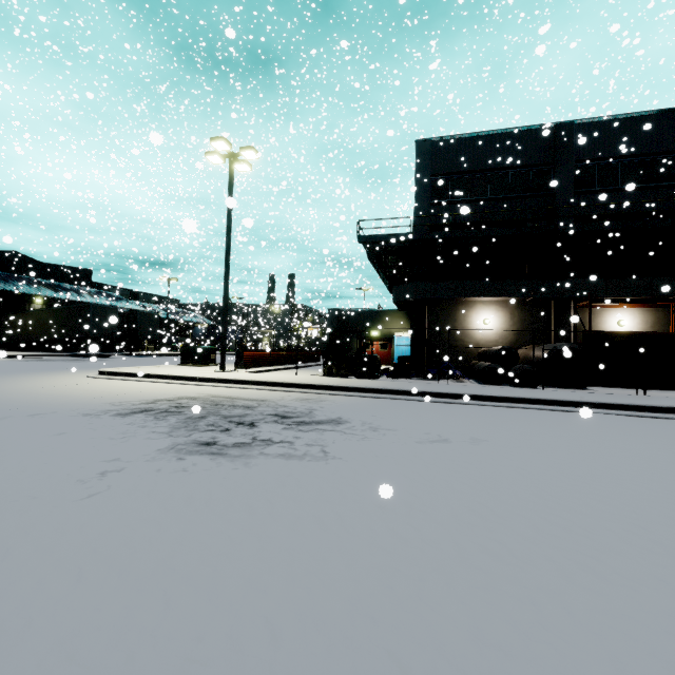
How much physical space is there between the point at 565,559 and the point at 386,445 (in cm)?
288

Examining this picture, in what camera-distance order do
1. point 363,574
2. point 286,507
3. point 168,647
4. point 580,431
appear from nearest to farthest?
point 168,647 → point 363,574 → point 286,507 → point 580,431

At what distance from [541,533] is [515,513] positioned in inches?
13.1

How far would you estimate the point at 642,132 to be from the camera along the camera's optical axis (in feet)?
61.9

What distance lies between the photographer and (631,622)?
186cm

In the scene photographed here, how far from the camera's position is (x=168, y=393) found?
32.0 feet

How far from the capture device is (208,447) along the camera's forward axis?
4723mm

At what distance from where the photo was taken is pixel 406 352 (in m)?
27.6

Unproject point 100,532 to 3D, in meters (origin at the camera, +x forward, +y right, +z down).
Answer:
(2.55, -1.79, 1.47)

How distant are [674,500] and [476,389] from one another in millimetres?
7874

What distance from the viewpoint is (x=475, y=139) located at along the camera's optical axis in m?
21.2

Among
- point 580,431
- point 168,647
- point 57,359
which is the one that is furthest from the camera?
point 57,359

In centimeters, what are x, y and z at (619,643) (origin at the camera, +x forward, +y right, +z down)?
(171, 143, 155)

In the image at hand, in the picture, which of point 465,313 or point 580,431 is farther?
point 465,313

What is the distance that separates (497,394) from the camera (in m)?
9.81

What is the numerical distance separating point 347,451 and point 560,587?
296cm

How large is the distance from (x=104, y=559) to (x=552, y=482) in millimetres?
4328

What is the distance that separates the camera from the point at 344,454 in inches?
185

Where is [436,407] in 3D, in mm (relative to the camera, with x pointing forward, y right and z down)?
(8930, 2609, 1856)

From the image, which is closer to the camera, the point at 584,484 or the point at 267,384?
the point at 584,484

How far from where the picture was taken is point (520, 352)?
1878 centimetres

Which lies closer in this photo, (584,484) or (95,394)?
(584,484)

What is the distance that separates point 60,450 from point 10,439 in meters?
1.19
